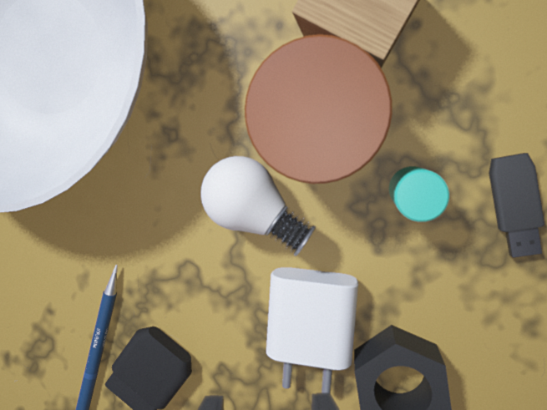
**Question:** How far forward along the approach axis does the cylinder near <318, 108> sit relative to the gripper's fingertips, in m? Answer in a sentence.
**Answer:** The axial distance from the jaws to the cylinder near <318, 108> is 0.065 m.

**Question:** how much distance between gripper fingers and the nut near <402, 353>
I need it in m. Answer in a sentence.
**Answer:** Right now, the nut near <402, 353> is 0.096 m from the gripper tips.

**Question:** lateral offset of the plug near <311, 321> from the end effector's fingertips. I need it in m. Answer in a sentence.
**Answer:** Laterally, the plug near <311, 321> lies away from the gripper tips by 0.020 m right.

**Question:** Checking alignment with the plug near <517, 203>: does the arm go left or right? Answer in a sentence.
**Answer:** For alignment with the plug near <517, 203>, the direction of travel is right.

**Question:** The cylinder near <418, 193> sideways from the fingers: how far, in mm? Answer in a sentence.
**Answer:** The left-right offset of the cylinder near <418, 193> with respect to the end effector is 60 mm right.

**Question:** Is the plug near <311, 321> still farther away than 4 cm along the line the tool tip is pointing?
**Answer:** yes

